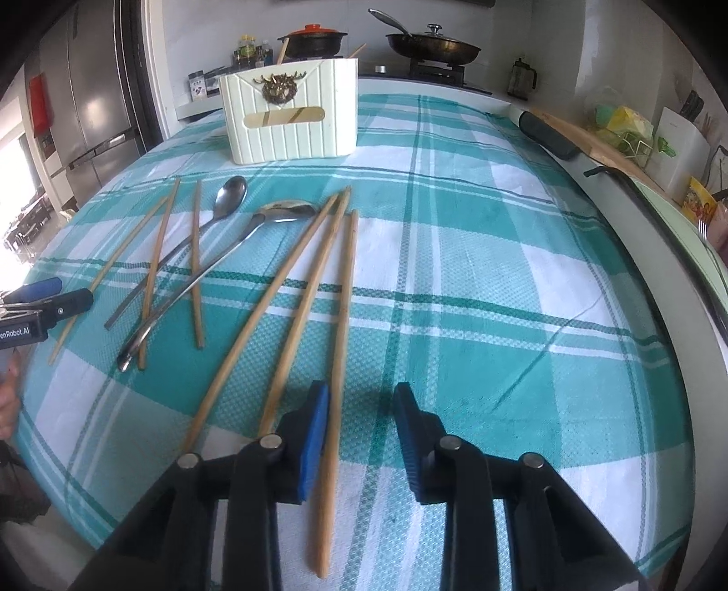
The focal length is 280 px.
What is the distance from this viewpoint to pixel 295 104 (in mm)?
234

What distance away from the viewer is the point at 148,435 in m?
0.106

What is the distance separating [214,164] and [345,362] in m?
0.342

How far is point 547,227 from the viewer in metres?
0.218

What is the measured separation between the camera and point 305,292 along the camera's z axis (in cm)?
16.1

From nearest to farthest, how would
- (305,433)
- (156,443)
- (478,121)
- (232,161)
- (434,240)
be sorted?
1. (305,433)
2. (156,443)
3. (434,240)
4. (232,161)
5. (478,121)

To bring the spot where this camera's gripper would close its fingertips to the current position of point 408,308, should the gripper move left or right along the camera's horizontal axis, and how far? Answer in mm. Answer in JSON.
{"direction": "right", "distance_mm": 27}

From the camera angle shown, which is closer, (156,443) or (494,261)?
(156,443)

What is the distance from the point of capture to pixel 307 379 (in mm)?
131

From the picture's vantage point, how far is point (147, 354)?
135mm

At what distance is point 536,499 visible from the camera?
47mm

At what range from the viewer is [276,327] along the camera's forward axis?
0.489 ft

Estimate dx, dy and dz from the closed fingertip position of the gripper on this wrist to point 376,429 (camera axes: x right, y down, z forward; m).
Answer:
(0.007, 0.015, -0.013)

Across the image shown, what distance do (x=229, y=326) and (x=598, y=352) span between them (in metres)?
0.236

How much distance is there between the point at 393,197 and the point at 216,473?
23.6 cm

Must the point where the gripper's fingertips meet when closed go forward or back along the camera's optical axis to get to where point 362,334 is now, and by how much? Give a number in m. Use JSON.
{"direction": "forward", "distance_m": 0.018}

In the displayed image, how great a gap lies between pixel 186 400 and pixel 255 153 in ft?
0.954

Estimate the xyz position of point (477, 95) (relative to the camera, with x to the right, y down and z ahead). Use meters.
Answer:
(0.300, -0.558, 0.498)

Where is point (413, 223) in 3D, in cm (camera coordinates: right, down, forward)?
(4.2, -7.1, 20.8)

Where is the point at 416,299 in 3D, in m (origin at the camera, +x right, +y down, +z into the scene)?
(0.033, -0.009, 0.162)

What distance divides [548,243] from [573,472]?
18.8 centimetres

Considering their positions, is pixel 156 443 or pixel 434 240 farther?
pixel 434 240

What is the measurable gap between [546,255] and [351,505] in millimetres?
225

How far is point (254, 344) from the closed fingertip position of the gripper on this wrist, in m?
0.062

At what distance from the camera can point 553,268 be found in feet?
0.596

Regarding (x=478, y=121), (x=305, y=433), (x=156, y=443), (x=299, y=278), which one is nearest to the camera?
(x=305, y=433)
